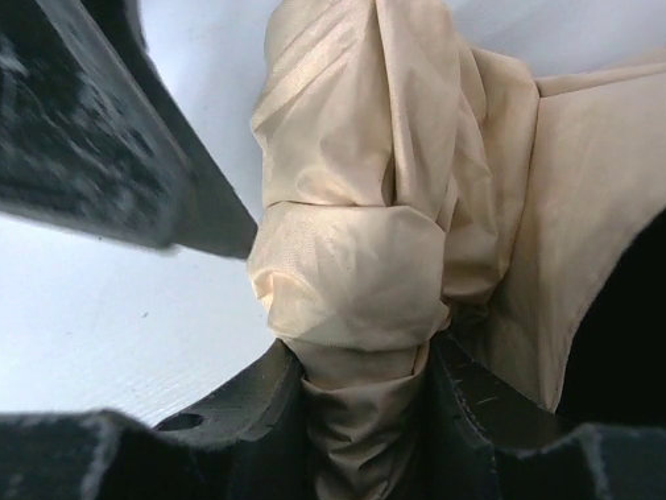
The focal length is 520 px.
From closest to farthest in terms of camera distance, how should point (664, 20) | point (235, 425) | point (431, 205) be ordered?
1. point (235, 425)
2. point (431, 205)
3. point (664, 20)

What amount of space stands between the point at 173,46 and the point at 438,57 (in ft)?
0.598

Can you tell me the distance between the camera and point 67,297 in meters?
0.255

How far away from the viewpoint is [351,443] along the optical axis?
0.340 feet

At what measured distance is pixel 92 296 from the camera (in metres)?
0.246

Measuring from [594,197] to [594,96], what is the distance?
32 mm

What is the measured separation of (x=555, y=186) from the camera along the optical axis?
5.89 inches

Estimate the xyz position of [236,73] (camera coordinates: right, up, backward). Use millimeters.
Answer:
(-42, 78, -231)

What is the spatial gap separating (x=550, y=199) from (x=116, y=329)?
0.190m

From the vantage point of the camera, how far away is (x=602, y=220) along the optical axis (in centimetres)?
13.9

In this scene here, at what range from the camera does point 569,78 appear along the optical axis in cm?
15.6

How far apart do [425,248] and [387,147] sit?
0.023m

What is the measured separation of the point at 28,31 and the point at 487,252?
0.107 m

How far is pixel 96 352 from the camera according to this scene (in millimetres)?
238

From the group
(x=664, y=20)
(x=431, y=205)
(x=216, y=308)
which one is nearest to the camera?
(x=431, y=205)

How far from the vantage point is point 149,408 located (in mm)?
217

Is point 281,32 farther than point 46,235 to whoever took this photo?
No

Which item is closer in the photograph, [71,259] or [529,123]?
[529,123]

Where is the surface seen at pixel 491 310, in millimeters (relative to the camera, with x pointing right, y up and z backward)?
(48, -18, -152)

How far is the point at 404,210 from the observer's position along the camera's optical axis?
4.01 inches

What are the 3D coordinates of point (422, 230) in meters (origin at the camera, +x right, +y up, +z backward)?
(0.018, 0.004, -0.104)

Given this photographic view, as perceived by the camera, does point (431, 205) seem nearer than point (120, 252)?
Yes

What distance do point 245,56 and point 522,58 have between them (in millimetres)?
122
